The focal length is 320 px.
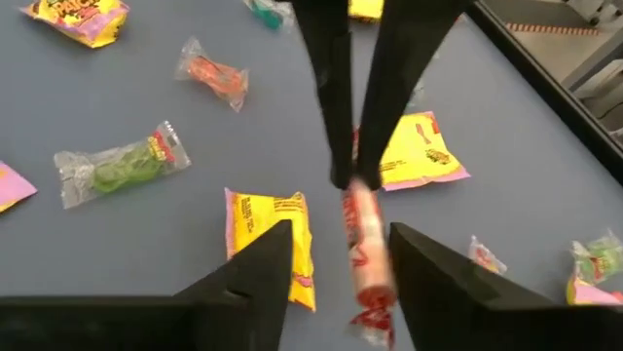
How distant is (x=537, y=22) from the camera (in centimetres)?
258.2

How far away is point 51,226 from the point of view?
18.9 centimetres

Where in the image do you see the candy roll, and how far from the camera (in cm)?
[365,263], 8.9 cm

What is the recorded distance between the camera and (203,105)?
0.263 m

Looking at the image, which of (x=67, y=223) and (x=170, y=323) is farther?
(x=67, y=223)

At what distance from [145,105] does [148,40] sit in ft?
0.265

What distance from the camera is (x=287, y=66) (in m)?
0.312

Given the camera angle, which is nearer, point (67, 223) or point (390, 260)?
point (390, 260)

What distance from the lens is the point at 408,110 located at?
1.048 ft

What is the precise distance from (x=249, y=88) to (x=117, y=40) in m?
0.125

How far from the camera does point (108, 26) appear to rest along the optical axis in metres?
0.270

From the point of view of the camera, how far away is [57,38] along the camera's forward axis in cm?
26.5

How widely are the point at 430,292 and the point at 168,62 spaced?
0.288 metres

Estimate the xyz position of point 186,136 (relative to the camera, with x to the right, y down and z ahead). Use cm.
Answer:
(-9.9, -3.2, 24.4)

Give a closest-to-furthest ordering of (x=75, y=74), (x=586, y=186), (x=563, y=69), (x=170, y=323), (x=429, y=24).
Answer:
1. (x=170, y=323)
2. (x=429, y=24)
3. (x=75, y=74)
4. (x=586, y=186)
5. (x=563, y=69)

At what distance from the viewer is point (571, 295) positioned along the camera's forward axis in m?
0.237

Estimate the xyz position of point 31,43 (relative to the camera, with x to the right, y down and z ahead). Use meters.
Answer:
(-0.231, -0.109, 0.256)

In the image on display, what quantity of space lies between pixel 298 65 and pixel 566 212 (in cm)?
29.3
